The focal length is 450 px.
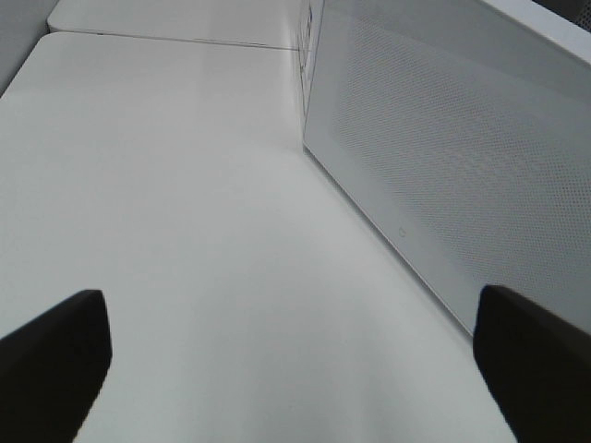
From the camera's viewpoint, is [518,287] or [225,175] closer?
[518,287]

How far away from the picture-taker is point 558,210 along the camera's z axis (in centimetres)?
27.4

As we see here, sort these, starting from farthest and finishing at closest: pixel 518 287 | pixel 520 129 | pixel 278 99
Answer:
pixel 278 99, pixel 518 287, pixel 520 129

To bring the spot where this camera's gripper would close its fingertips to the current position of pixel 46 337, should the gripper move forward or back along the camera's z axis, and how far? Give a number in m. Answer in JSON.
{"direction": "back", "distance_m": 0.029}

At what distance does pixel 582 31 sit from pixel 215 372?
1.065ft

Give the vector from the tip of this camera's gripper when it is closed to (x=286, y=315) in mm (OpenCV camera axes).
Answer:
(-6, 65, 266)

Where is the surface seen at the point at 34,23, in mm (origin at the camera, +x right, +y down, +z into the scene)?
(-357, -246, 635)

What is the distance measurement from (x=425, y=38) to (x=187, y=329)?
286 millimetres

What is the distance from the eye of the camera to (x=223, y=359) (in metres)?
0.354

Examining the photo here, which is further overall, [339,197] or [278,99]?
[278,99]

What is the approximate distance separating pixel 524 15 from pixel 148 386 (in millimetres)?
345

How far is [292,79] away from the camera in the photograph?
25.06 inches

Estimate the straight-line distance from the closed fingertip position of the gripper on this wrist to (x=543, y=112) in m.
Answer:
0.217

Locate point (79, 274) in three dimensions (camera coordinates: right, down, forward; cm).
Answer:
(-18.3, 6.3, 39.3)

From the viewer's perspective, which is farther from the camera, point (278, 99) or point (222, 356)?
point (278, 99)

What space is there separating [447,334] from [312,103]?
264mm

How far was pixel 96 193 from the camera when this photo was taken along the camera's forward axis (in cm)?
46.0

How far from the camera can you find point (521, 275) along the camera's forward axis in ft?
1.026

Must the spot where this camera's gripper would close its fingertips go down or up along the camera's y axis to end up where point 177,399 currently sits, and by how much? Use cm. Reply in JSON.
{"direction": "down", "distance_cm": 11.1}

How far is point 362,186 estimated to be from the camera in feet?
1.503

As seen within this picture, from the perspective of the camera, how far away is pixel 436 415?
0.342m

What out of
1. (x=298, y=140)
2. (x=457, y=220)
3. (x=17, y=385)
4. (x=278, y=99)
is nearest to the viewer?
(x=17, y=385)

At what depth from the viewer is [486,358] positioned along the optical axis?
0.383 feet

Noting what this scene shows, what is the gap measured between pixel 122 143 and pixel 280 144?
179 mm

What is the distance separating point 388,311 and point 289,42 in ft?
1.532

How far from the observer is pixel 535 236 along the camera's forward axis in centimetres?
29.3

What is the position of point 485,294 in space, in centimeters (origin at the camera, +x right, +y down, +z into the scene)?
(4.9, 2.4, 11.7)
